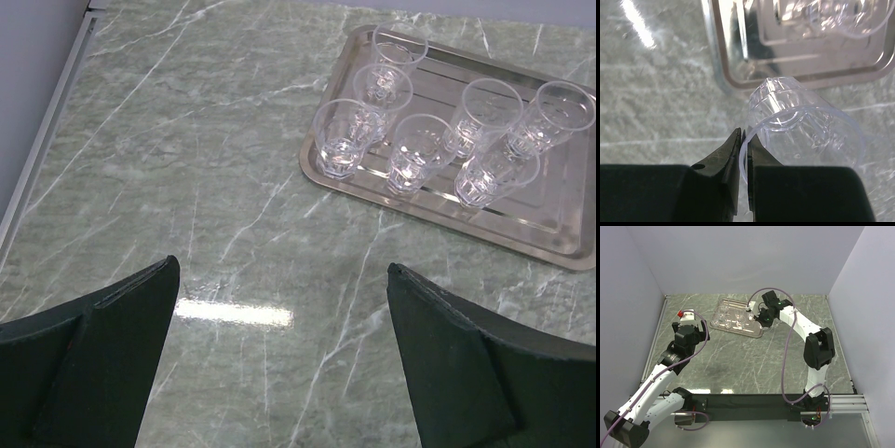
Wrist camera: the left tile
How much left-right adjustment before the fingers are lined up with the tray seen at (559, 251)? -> 29.3 centimetres to the right
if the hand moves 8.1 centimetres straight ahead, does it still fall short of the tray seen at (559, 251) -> Yes
